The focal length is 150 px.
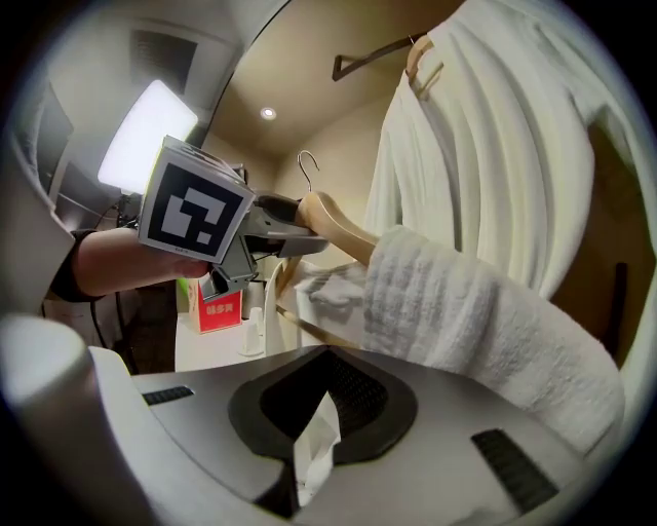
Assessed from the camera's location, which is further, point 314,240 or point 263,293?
point 263,293

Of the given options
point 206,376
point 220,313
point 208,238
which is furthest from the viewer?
point 220,313

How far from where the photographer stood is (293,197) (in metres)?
0.878

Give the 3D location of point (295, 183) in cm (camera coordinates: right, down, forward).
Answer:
(-21.4, -50.5, 87.9)

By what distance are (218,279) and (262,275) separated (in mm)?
947

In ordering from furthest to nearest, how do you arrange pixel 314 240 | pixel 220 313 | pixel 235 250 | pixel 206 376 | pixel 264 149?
pixel 264 149 → pixel 220 313 → pixel 314 240 → pixel 235 250 → pixel 206 376

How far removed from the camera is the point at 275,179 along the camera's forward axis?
106.6 cm

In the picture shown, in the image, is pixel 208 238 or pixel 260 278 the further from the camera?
pixel 260 278

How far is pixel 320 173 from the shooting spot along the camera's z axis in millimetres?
729

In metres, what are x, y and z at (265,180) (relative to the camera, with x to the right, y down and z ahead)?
(-0.476, -0.628, 1.014)

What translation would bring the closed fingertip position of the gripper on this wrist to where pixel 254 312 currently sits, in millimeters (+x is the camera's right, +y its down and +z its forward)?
(-347, 169, 560)

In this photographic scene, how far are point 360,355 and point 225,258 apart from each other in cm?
13.0

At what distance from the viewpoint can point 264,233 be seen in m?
0.130

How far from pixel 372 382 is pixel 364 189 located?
0.606 meters

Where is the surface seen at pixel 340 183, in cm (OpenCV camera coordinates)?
(4.6, -36.2, 63.7)

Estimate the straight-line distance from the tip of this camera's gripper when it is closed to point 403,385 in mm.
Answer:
64

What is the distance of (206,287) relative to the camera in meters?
0.163

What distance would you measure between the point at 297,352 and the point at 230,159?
124.2 centimetres

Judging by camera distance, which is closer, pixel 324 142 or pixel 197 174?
pixel 197 174

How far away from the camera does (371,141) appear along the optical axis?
0.537 m

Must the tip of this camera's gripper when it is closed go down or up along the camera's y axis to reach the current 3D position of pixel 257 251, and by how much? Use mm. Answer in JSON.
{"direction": "up", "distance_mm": 67}

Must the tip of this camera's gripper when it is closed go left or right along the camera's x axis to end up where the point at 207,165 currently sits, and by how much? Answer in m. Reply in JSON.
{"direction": "left", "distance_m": 0.067}

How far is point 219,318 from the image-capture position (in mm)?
614

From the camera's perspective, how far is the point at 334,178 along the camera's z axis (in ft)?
2.178

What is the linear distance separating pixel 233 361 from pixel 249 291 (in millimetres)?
430

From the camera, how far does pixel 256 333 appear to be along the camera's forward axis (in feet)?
1.713
